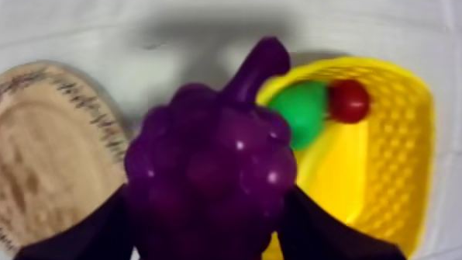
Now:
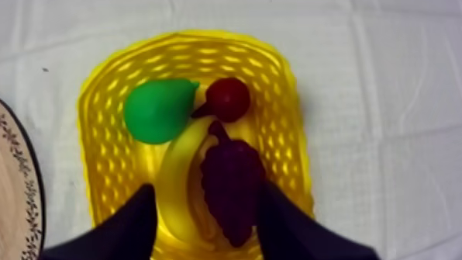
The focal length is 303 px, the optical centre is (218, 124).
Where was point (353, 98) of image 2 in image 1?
[442, 114]
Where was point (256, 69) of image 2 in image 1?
[395, 91]
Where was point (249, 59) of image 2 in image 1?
[394, 84]
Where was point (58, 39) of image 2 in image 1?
[164, 14]
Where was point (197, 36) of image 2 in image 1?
[368, 63]
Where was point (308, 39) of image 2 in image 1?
[417, 54]
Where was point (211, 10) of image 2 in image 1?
[338, 10]
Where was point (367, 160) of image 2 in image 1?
[443, 168]
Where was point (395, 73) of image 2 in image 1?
out of view
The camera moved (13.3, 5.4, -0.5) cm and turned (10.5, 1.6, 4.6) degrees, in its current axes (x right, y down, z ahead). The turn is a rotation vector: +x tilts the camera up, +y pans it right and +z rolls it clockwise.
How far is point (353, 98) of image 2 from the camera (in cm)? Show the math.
Match in image 1: (442, 114)
Lens distortion: too large to triangulate
Estimated depth ≈ 34.0 cm
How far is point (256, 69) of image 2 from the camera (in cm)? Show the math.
Match in image 1: (395, 91)
Lens distortion: too large to triangulate
Estimated depth ≈ 28.3 cm
